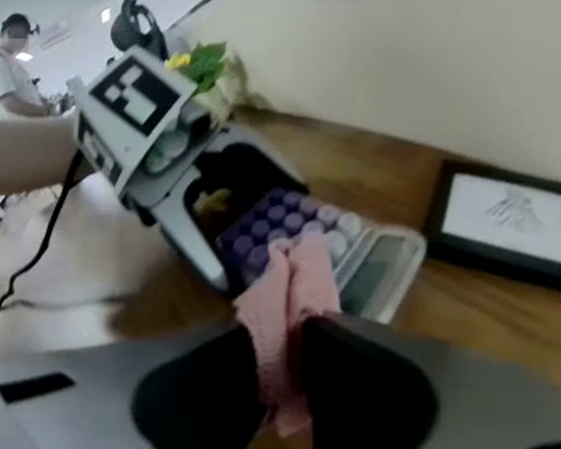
The spot at [454, 250] sits 154 millimeters from the camera.
Looking at the spot at [515, 162] and the spot at [282, 61], the camera sits closer to the spot at [515, 162].
Ranking the spot at [221, 194] and the spot at [483, 209] by depth, the farther comes out as the spot at [221, 194].
Depth-wise, of the spot at [85, 148] and the spot at [468, 319], the nearer is the spot at [468, 319].
distance from the spot at [221, 194] to the spot at [282, 61] is roughly 266 millimeters
